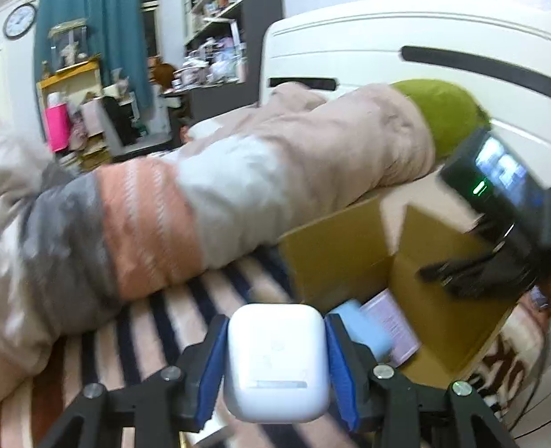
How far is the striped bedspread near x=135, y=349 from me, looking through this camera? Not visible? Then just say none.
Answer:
Approximately 322 millimetres.
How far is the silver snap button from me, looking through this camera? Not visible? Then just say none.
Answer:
none
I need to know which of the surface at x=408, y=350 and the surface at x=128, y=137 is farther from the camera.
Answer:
The surface at x=128, y=137.
